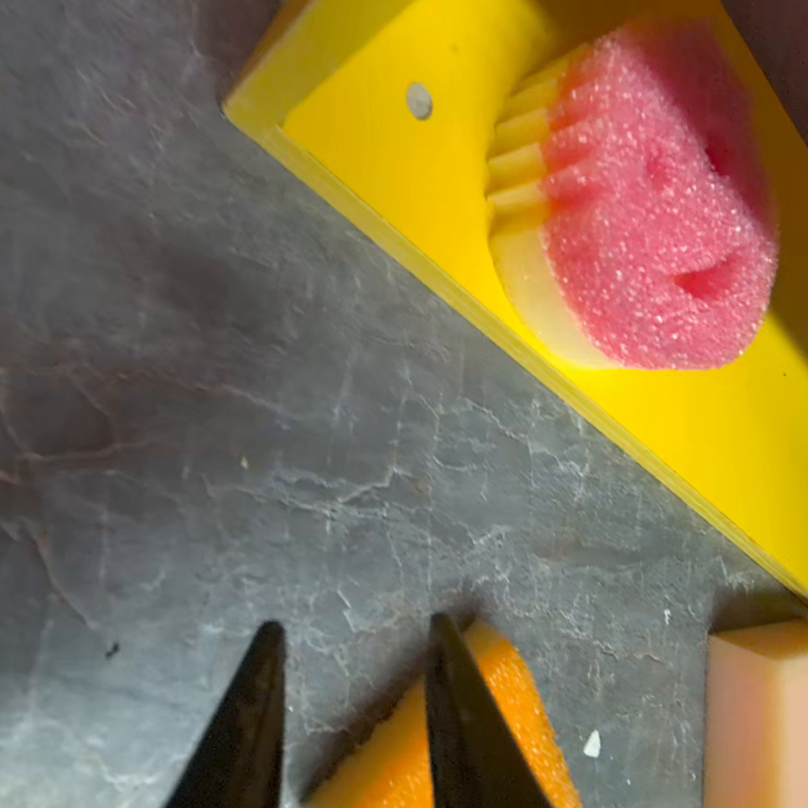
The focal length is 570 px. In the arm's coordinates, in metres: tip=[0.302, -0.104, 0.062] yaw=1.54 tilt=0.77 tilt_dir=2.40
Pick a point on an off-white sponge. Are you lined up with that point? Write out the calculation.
Off-white sponge: pixel (789, 767)
Going straight down, the gripper lands at: (233, 565)
Error right in the image: about 0.219 m
Error up in the image: about -0.100 m
Image right, in the arm's axes = (cos(yaw), sin(yaw)) = (cos(1.54), sin(1.54)) = (0.031, 1.000)
Image up, in the arm's axes = (-sin(yaw), cos(yaw)) = (-1.000, 0.031)
Move = error right * image right + error up * image up = 0.219 * (0.031, 1.000) + (-0.100) * (-1.000, 0.031) = (0.107, 0.216) m
Goal = tip + move = (0.302, -0.104) + (0.107, 0.216) = (0.409, 0.112) m
Distance to move = sqrt(0.107^2 + 0.216^2) = 0.241 m
Lined up (within 0.02 m)? 0.241 >= 0.02, so no
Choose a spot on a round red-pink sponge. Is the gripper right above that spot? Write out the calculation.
Round red-pink sponge: pixel (660, 226)
Going straight down, the gripper lands at: (233, 565)
Error right in the image: about 0.106 m
Error up in the image: about 0.082 m
Image right, in the arm's axes = (cos(yaw), sin(yaw)) = (cos(1.54), sin(1.54)) = (0.031, 1.000)
Image up, in the arm's axes = (-sin(yaw), cos(yaw)) = (-1.000, 0.031)
Move = error right * image right + error up * image up = 0.106 * (0.031, 1.000) + 0.082 * (-1.000, 0.031) = (-0.079, 0.109) m
Goal = tip + move = (0.302, -0.104) + (-0.079, 0.109) = (0.223, 0.005) m
Distance to move = sqrt((-0.079)^2 + 0.109^2) = 0.135 m
Lined up (within 0.02 m)? 0.135 >= 0.02, so no
